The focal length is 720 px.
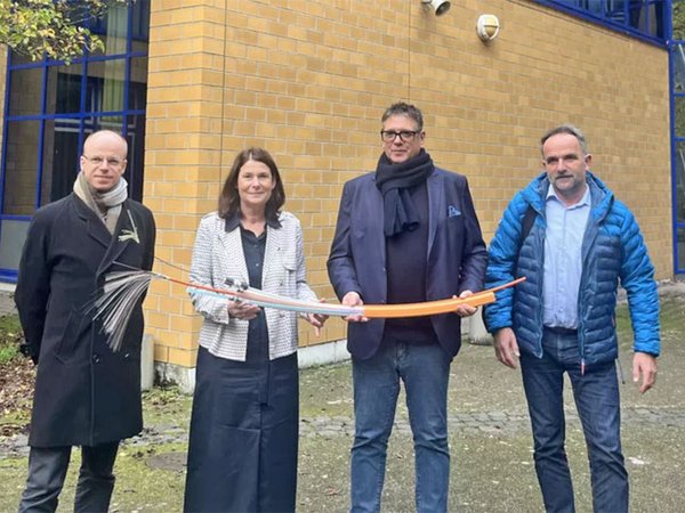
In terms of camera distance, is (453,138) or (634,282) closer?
(634,282)

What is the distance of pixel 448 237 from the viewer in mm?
3420

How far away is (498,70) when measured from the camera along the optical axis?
10.1 m

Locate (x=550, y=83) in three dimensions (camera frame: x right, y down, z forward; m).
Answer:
(3.24, -2.69, 11.12)

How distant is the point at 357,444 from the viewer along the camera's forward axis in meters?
3.48

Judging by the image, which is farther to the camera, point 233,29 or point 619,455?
point 233,29

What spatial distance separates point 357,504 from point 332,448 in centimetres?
175

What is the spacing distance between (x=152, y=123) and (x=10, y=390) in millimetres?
2766

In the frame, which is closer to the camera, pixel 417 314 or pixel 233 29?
pixel 417 314

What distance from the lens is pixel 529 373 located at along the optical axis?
3568 mm

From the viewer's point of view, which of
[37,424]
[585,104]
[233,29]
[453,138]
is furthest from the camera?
[585,104]

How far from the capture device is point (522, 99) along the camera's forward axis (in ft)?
34.6

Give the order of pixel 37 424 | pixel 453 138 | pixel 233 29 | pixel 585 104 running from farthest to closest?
pixel 585 104, pixel 453 138, pixel 233 29, pixel 37 424

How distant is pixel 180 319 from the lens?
6551 mm

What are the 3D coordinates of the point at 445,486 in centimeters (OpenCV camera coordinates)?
(49, 110, 342)

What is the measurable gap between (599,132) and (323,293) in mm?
7071

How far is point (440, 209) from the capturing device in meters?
3.44

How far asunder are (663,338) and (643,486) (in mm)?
5497

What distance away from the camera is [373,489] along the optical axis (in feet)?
11.3

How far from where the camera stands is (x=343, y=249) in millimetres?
3543

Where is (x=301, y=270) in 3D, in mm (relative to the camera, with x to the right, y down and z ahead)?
(-201, 71, 3549)

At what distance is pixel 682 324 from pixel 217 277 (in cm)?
909

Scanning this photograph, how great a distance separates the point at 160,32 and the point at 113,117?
109 inches
